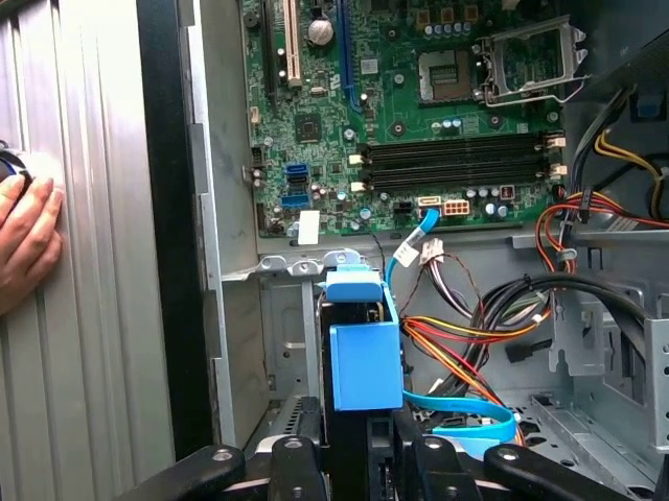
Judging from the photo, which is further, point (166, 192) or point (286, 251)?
point (286, 251)

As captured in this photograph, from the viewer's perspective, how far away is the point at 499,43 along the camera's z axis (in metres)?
0.313

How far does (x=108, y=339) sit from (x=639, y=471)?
412mm

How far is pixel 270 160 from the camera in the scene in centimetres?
33.6

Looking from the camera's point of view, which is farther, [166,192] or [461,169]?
[461,169]

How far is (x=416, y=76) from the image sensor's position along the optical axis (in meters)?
0.325

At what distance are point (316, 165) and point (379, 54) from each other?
0.332 ft

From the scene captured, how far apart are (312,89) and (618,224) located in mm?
243

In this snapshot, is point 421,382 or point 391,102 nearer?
point 391,102

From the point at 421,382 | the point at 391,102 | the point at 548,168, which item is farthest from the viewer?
the point at 421,382

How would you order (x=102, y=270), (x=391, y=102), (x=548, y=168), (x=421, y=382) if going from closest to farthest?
(x=548, y=168) → (x=391, y=102) → (x=421, y=382) → (x=102, y=270)

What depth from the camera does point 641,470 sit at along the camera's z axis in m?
0.238

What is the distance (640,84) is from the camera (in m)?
0.296

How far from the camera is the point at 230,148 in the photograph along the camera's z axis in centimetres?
29.6

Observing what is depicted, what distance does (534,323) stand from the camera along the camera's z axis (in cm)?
28.3

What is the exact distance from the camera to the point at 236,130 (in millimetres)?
311

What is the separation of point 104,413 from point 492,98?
17.11 inches

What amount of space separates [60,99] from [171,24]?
0.264 m

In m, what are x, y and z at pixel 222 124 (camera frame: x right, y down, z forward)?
(-0.077, -0.090, 0.282)

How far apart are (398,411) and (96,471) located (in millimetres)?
376

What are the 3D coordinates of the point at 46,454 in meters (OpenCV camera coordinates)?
(-0.271, 0.187, 0.384)

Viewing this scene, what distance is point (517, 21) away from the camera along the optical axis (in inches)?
12.29

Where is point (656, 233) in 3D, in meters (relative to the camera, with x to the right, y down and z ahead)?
(0.169, -0.012, 0.214)
